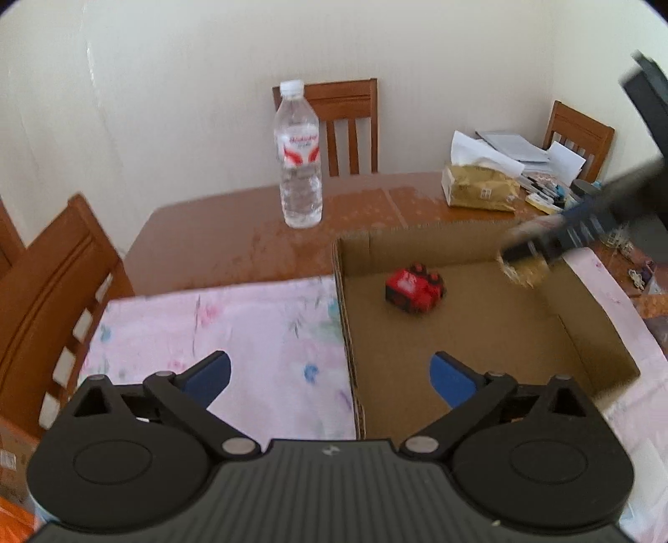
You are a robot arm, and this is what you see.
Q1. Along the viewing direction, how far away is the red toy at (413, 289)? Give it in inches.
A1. 11.9 in.

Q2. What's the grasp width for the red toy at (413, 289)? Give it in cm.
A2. 5.6 cm.

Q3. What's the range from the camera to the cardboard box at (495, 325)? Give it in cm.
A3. 29.6 cm.

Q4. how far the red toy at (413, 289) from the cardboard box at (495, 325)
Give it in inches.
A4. 4.0 in.

